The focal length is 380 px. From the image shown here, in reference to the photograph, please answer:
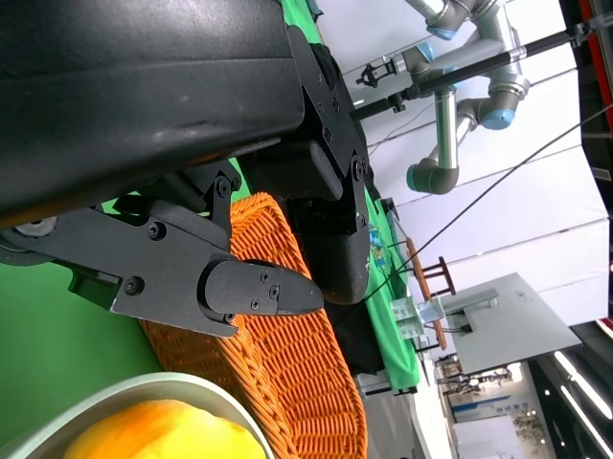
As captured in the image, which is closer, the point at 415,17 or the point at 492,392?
the point at 415,17

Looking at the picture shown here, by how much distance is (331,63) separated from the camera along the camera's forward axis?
113.1 cm

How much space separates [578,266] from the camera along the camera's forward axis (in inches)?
73.90

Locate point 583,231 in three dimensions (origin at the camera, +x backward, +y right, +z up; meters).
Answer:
(-1.810, 1.322, -0.006)

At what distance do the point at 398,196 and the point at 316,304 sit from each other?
5.966 ft

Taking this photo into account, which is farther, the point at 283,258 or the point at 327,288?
the point at 283,258

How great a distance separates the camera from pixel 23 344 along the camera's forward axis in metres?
0.200

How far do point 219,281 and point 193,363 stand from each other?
0.564 ft

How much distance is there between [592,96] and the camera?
3.310 metres

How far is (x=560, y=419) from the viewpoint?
4.465 m

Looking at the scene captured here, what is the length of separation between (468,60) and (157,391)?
159.6 cm

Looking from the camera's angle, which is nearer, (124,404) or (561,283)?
(124,404)

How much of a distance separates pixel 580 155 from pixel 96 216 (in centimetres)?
207.7

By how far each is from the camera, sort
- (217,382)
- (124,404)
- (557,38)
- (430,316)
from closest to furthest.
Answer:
(124,404)
(217,382)
(557,38)
(430,316)

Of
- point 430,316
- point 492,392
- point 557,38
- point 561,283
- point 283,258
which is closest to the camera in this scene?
point 283,258

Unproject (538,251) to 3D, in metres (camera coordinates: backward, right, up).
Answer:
(-1.887, 1.144, -0.103)

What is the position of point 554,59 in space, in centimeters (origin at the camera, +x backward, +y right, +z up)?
(-156.1, 101.6, 72.3)

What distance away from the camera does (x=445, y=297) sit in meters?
1.499

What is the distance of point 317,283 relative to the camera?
15.4 cm

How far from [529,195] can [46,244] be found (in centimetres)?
202.1

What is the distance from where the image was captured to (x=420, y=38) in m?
1.598

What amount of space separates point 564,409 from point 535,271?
3.678 meters

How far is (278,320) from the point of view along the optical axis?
15.65 inches
